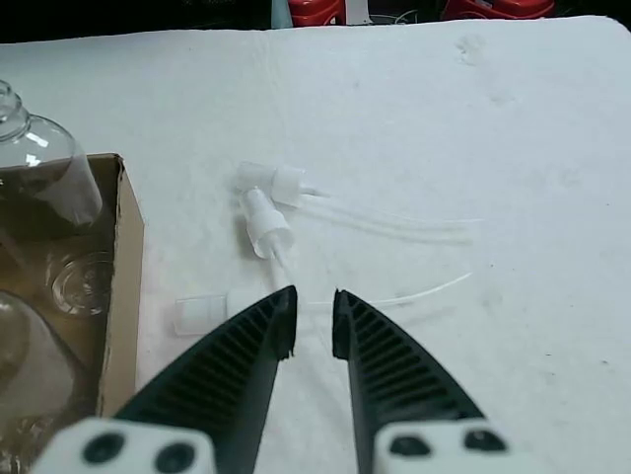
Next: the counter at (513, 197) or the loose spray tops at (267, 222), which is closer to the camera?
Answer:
the loose spray tops
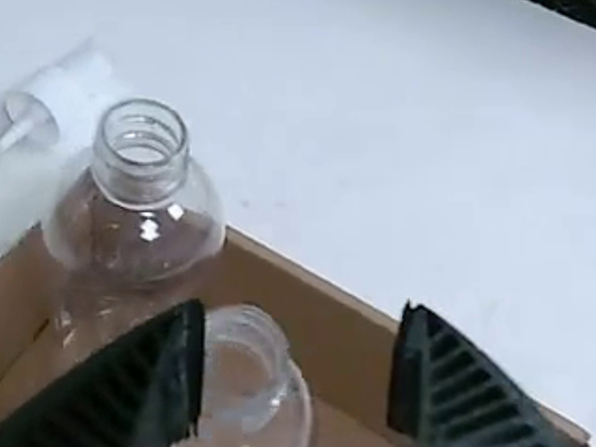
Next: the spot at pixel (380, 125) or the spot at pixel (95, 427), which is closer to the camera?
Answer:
the spot at pixel (95, 427)
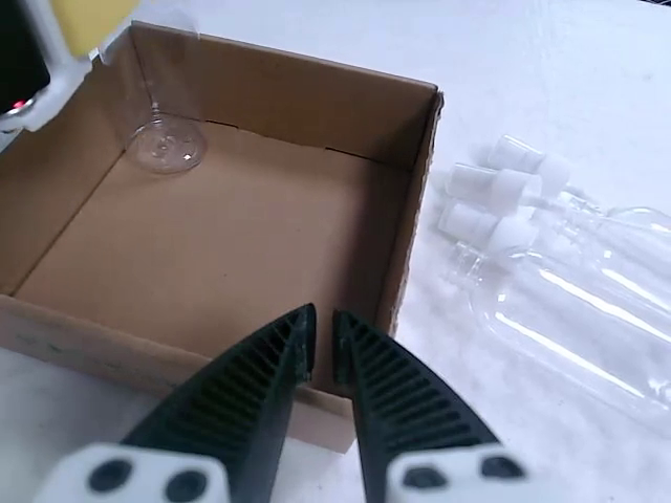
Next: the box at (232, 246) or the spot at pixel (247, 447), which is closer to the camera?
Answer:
the spot at pixel (247, 447)
